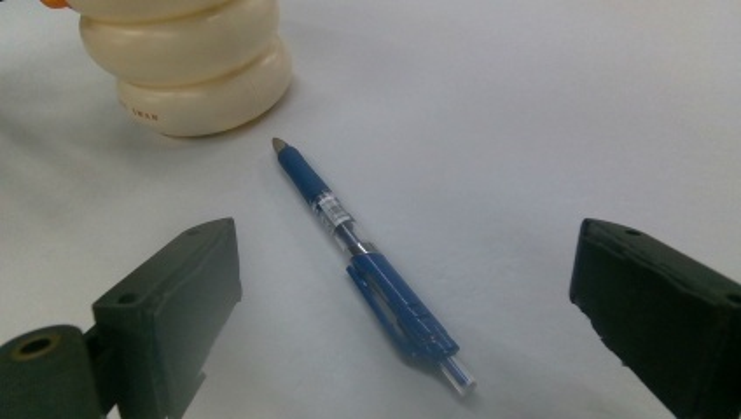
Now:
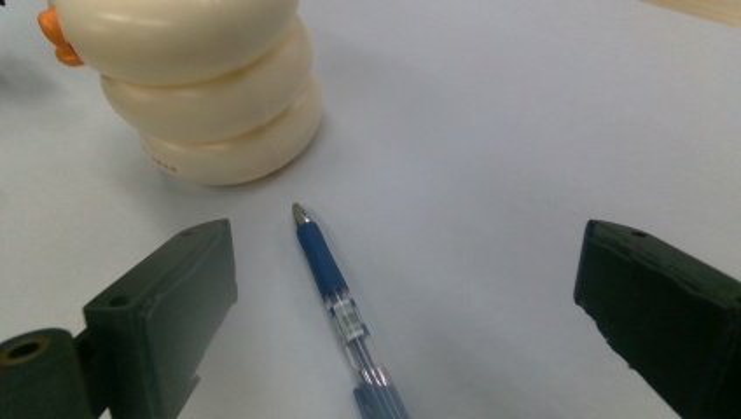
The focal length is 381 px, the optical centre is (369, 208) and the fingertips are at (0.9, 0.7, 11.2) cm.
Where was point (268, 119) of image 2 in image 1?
[244, 60]
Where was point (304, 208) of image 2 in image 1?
[284, 140]
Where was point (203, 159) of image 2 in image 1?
[182, 103]
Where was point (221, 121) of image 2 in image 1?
[198, 57]
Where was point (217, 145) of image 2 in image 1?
[195, 88]
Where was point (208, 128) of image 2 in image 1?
[186, 65]
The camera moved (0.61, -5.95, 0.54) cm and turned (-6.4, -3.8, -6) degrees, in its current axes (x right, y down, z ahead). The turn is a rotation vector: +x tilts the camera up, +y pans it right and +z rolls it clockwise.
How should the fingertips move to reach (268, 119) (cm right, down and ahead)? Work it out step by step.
Same point in image 1: (244, 60)
Lens distortion: small
Without the rotation = (244, 60) rotated by (6.4, 3.8, 6) degrees = (284, 0)
Parallax in y = 0 − 119 = -119 px
Pixels from centre = 0 − 208 = -208 px
Depth = (focal length × move down − pixels from centre × move ahead) ÷ parallax = (381 × (-5.95) − (-208) × 0.54) ÷ (-119) = (-2266.95 − (-112.32)) ÷ (-119) = -2154.63 ÷ (-119) = 18.1 cm
Right of the camera = (x − centre x) × depth ÷ focal length = (268 − 369) × 18.1 ÷ 381 = -4.8 cm
Down from the camera = (y − centre y) × depth ÷ focal length = (119 − 208) × 18.1 ÷ 381 = -4.2 cm
From the fingertips = (right, down, depth) − fingertips = (-4.8, -4.2, 18.1) − (0.9, 0.7, 11.2) = (-5.7, -4.9, 6.9) cm
Between the fingers? no
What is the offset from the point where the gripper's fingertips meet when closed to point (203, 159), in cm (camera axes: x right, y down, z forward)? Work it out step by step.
Same point in image 1: (182, 103)
Lens distortion: small
Without the rotation = (182, 103) rotated by (6.4, 3.8, 6) degrees = (220, 41)
Parallax in y = 41 − 159 = -118 px
Pixels from centre = 41 − 208 = -167 px
Depth = (focal length × move down − pixels from centre × move ahead) ÷ parallax = (381 × (-5.95) − (-167) × 0.54) ÷ (-118) = (-2266.95 − (-90.18)) ÷ (-118) = -2176.77 ÷ (-118) = 18.4 cm
Right of the camera = (x − centre x) × depth ÷ focal length = (203 − 369) × 18.4 ÷ 381 = -8.0 cm
Down from the camera = (y − centre y) × depth ÷ focal length = (159 − 208) × 18.4 ÷ 381 = -2.4 cm
From the fingertips = (right, down, depth) − fingertips = (-8.0, -2.4, 18.4) − (0.9, 0.7, 11.2) = (-8.9, -3.1, 7.2) cm
Between the fingers? no
